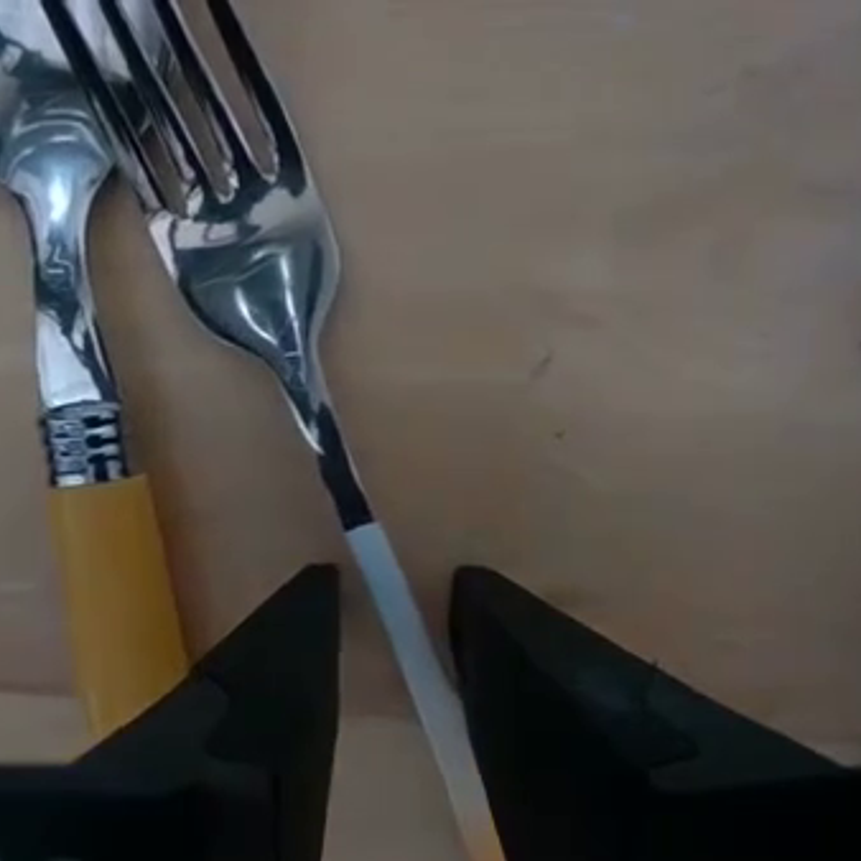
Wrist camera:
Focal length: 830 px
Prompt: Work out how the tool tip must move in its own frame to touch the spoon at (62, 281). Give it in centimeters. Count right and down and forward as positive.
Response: [-4.2, -4.3, 0.3]

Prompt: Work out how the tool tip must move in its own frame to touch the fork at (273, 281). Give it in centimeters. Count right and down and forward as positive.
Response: [-1.7, -4.3, 0.1]

